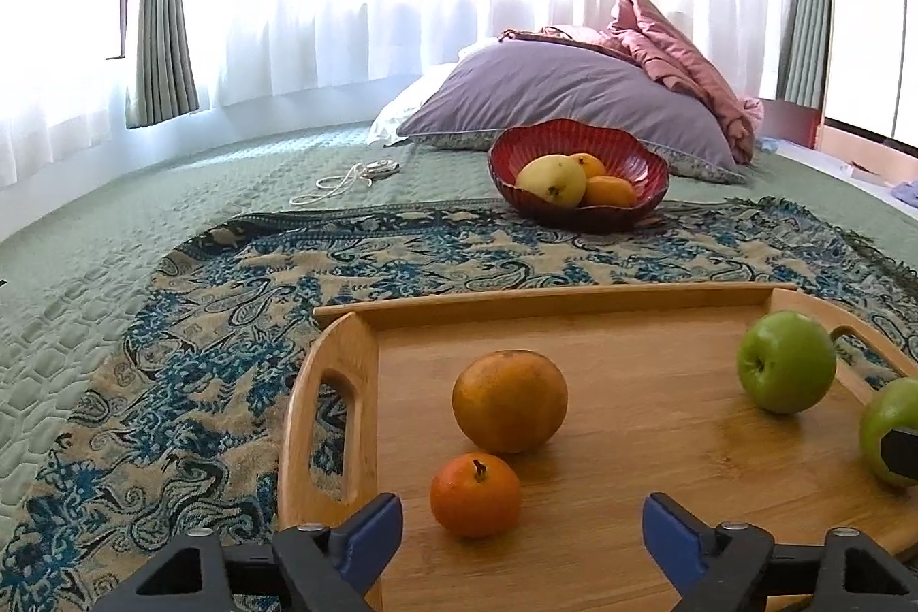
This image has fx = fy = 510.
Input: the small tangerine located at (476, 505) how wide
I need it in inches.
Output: 1.4 in
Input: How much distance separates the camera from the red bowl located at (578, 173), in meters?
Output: 0.527 m
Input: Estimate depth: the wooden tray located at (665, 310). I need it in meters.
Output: 0.363 m
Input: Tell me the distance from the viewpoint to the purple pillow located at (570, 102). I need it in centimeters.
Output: 86.7 cm
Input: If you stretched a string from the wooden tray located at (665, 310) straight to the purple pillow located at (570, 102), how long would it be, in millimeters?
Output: 692 mm
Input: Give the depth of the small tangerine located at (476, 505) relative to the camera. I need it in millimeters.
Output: 183 mm
